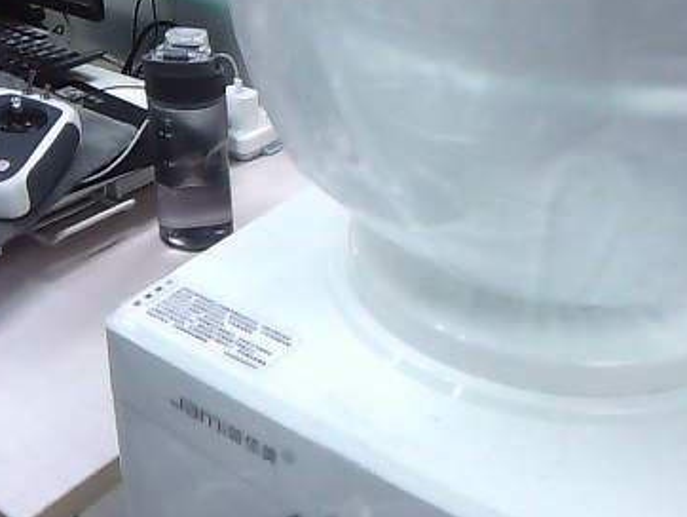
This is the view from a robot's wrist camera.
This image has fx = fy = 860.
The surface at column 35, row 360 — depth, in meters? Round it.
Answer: about 0.69 m
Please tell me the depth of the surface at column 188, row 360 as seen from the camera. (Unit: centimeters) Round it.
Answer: about 37 cm
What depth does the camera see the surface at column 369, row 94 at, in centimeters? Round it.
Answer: about 28 cm
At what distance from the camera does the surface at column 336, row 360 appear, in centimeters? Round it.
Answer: about 37 cm
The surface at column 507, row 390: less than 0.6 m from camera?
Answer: yep
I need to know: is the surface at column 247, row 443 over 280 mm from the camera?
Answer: yep
